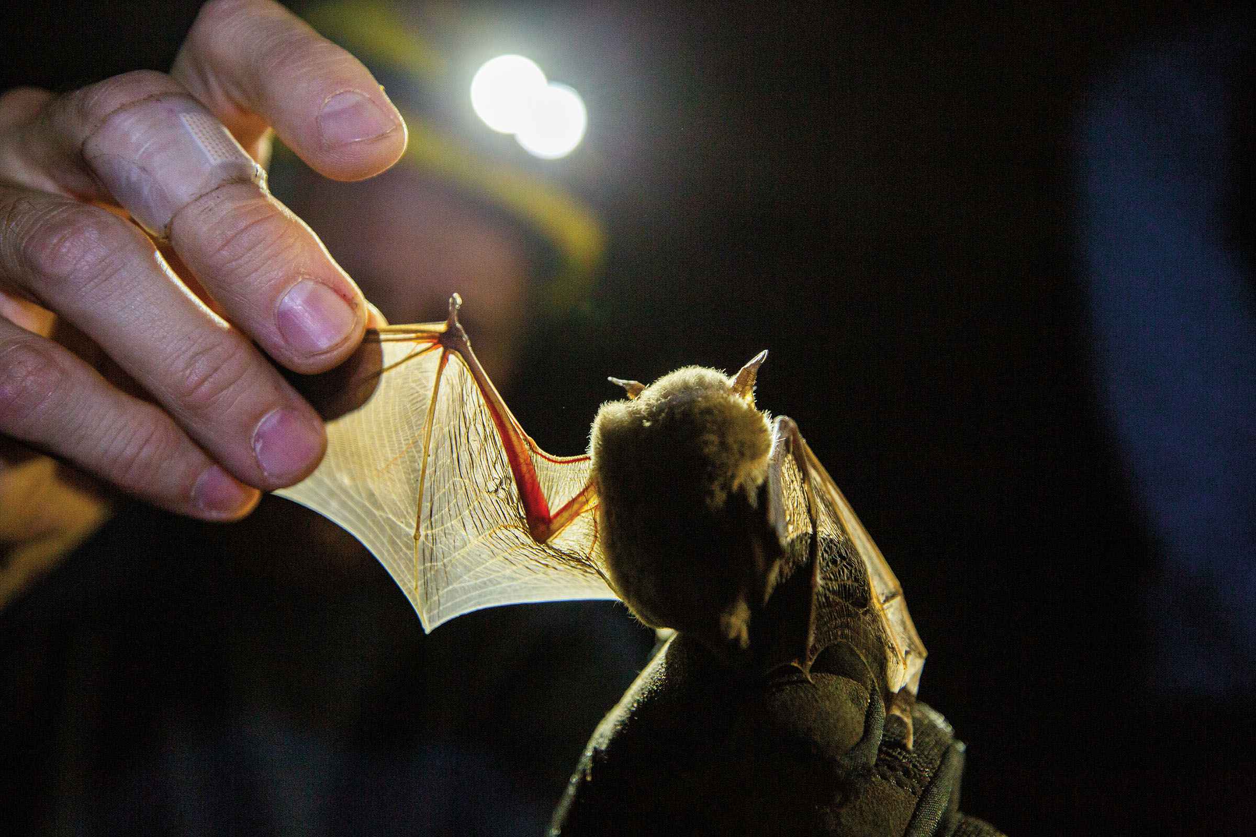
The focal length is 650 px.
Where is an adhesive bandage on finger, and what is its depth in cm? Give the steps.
Pixel: (166, 158)
Edge pixels: (83, 157), (264, 170)
Size in the image = √((264 − 83)² + (170 − 157)²) = 181 px
Actual size ≈ 2.6 cm
Distance = focal length × actual size ÷ size in the image = 650 × 2.6 ÷ 181 = 9.3 cm
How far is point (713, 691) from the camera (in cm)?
7.9
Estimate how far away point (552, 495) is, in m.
0.091
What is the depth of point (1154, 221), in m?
0.131
